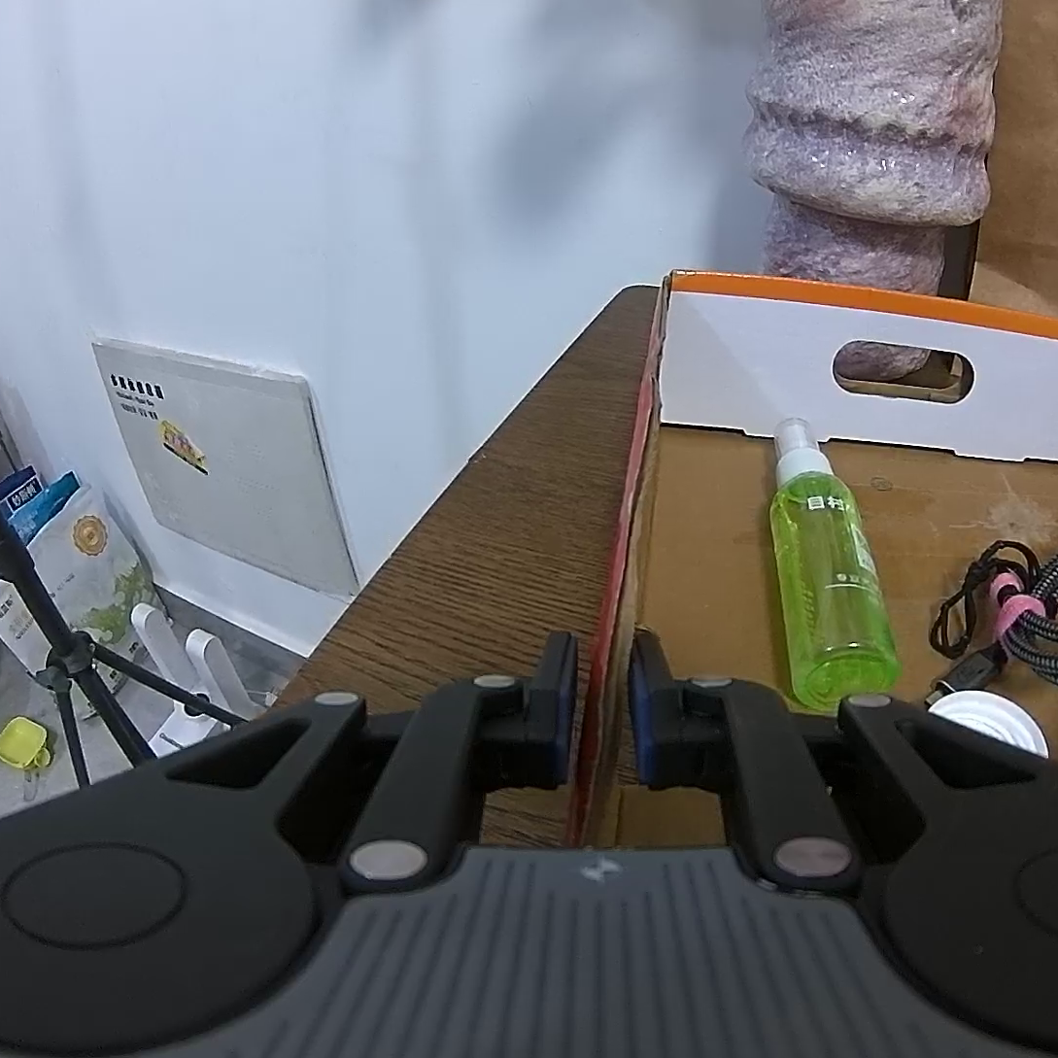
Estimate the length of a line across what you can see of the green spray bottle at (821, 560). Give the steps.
Real size ≈ 3.0 cm
Opposite edges: (777, 572), (869, 549)
Apparent size = √((869 − 777)² + (572 − 549)²) = 95 px
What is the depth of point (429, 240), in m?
0.556
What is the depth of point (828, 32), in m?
0.272
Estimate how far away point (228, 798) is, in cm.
6.2
